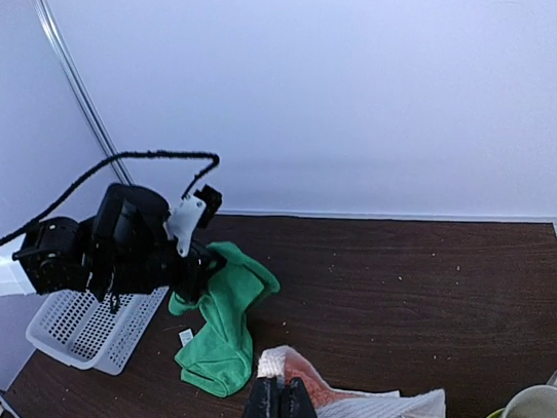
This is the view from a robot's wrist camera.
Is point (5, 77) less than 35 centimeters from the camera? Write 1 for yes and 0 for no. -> 0
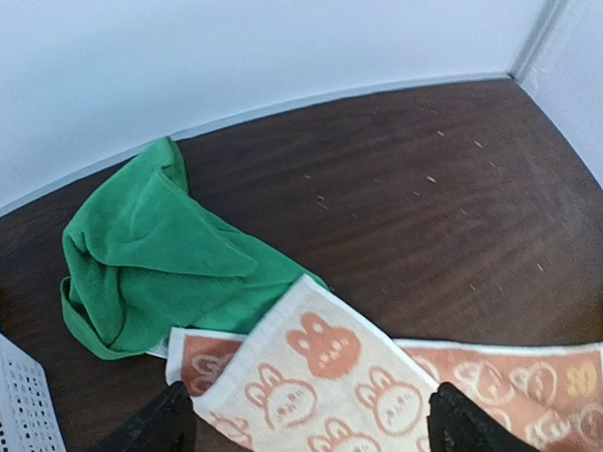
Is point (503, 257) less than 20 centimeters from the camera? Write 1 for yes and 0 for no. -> 0
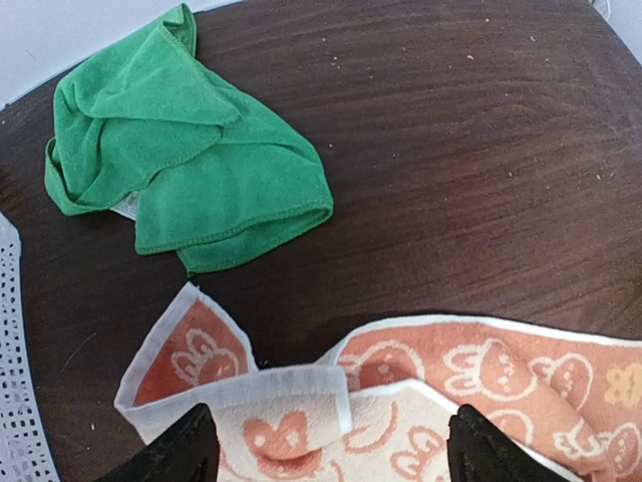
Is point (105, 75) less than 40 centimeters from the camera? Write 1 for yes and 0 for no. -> 1
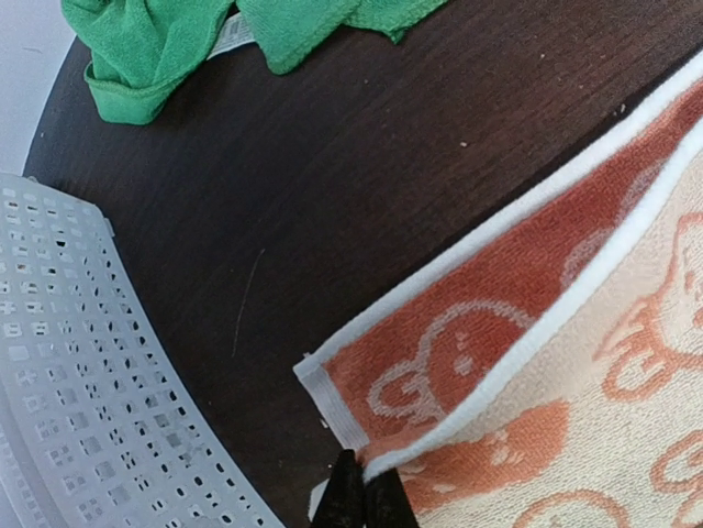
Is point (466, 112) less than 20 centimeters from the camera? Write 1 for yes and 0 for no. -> 1
